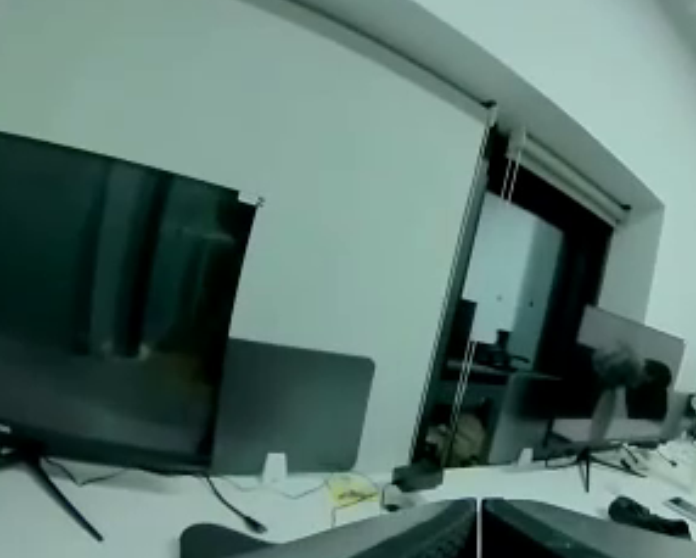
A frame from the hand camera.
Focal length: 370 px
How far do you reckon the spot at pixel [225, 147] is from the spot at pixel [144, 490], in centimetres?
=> 68 centimetres
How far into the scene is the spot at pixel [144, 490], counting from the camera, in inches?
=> 22 inches
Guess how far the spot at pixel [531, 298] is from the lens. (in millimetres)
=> 1324 millimetres
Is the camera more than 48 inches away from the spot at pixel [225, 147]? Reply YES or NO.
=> NO
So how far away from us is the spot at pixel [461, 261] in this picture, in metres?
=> 1.07 metres
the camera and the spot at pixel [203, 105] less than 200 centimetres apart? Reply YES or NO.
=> YES
